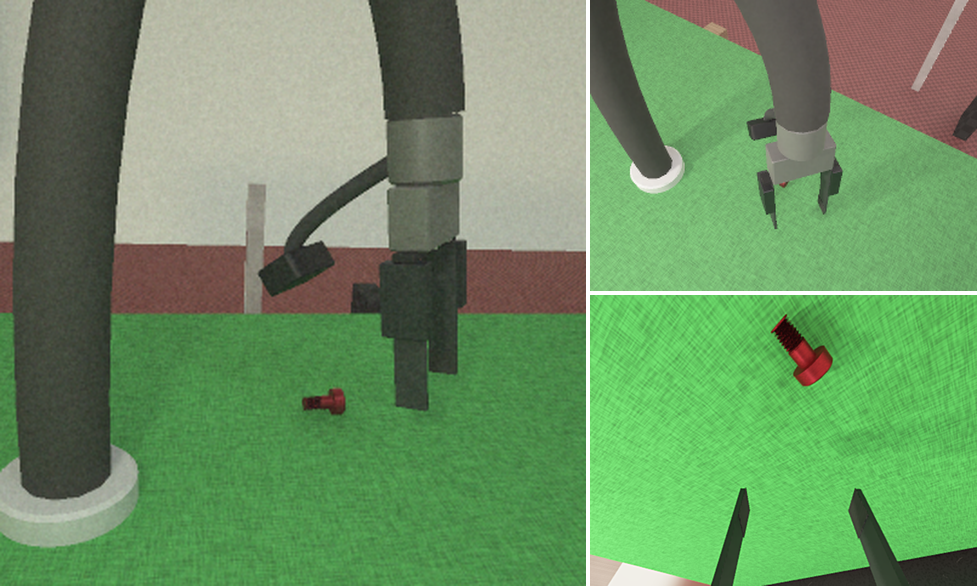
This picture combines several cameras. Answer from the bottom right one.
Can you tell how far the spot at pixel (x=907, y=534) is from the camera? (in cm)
The estimated depth of the spot at pixel (x=907, y=534) from the camera is 25.9 cm.

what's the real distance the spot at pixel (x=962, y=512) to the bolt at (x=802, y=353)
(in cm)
Straight-line distance, the spot at pixel (x=962, y=512) to the bolt at (x=802, y=353): 29.1 cm.

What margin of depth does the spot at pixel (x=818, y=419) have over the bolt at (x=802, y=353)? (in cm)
The depth of the spot at pixel (x=818, y=419) minus the depth of the bolt at (x=802, y=353) comes out to 4.5 cm.

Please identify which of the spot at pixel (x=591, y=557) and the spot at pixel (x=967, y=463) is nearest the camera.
Between the spot at pixel (x=591, y=557) and the spot at pixel (x=967, y=463), the one closer to the camera is the spot at pixel (x=967, y=463).

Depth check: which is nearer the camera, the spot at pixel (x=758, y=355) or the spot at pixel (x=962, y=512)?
When the spot at pixel (x=758, y=355) and the spot at pixel (x=962, y=512) are compared by distance to the camera, the closer is the spot at pixel (x=758, y=355).

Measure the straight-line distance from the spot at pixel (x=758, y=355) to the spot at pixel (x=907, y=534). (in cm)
The vector from the spot at pixel (x=758, y=355) to the spot at pixel (x=907, y=534) has a length of 32.4 cm.

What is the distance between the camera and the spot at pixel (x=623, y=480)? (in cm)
In this image, the depth of the spot at pixel (x=623, y=480) is roughly 18.9 cm.

